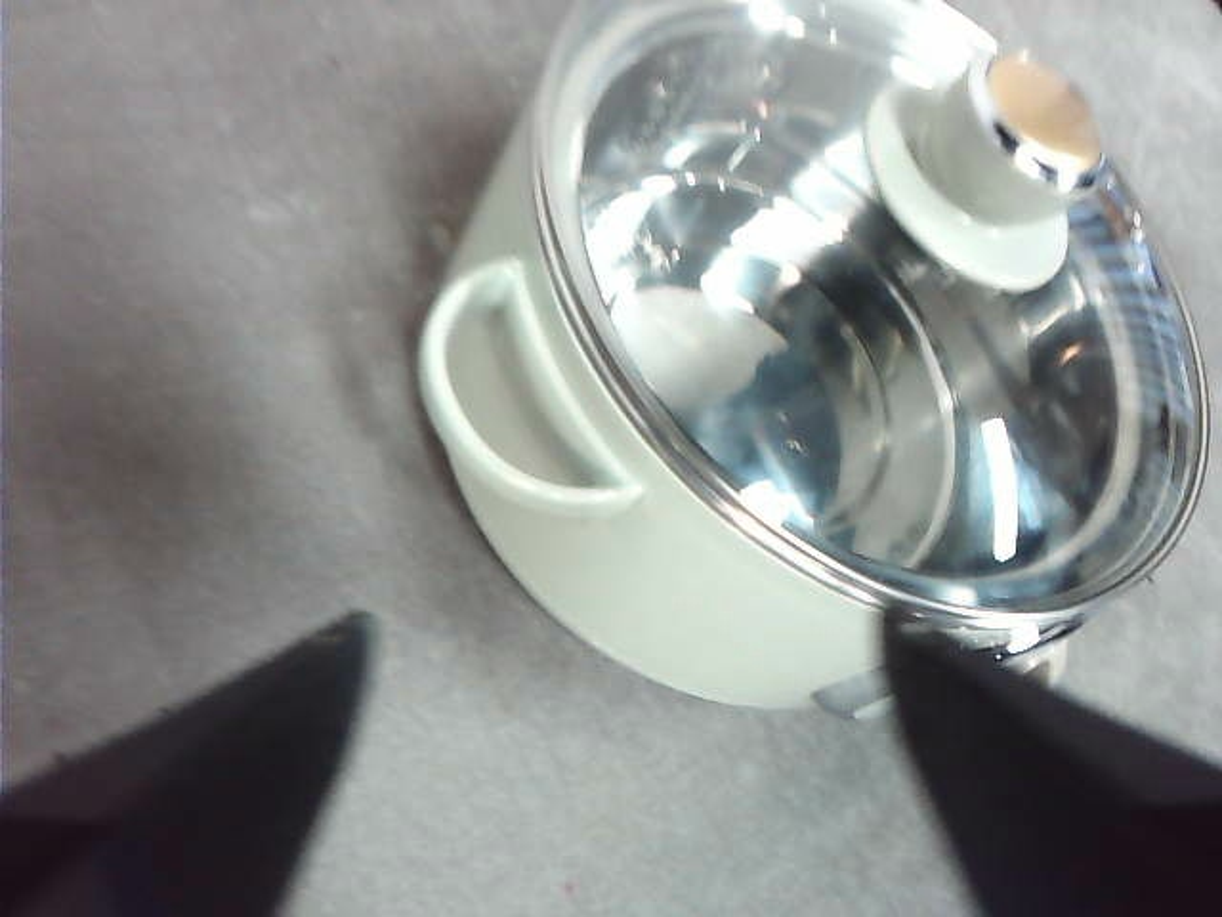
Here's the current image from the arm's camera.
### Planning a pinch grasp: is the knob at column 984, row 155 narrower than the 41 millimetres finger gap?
no

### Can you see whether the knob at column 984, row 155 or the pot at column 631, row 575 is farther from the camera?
pot

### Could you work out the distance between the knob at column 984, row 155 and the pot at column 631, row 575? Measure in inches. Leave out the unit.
5.5

